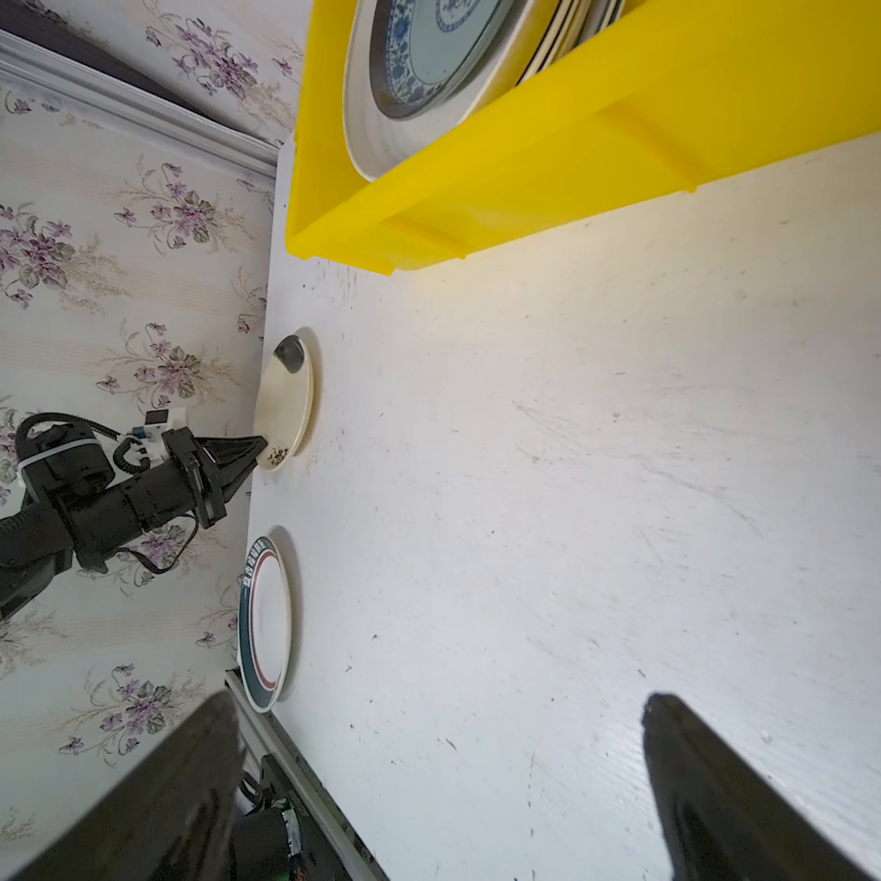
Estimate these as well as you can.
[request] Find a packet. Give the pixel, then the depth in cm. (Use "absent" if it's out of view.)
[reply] absent
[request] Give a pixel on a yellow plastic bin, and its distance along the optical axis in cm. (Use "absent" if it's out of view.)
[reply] (675, 99), 14.5 centimeters
